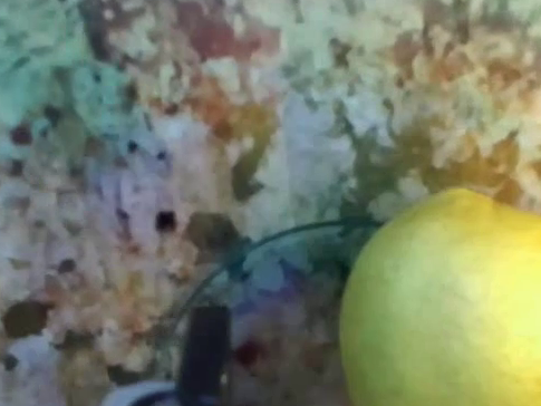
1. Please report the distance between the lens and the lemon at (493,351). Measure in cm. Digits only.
13.8
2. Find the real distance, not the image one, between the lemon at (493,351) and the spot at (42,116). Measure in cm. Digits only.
10.5
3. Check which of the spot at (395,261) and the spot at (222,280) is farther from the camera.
spot at (222,280)
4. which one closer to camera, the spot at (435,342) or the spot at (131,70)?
spot at (435,342)
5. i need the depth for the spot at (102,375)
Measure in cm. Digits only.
19.3
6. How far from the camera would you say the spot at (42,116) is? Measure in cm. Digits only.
17.8
